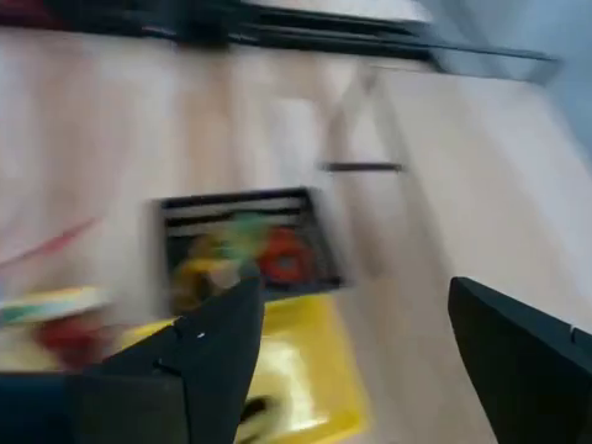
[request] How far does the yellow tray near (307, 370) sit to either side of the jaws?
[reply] Left by 2.2 cm
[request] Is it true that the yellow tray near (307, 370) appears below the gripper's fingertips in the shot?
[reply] Yes
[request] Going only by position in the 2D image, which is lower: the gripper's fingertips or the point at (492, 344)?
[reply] The point at (492, 344)
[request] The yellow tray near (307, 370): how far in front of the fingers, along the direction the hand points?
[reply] 19.2 cm
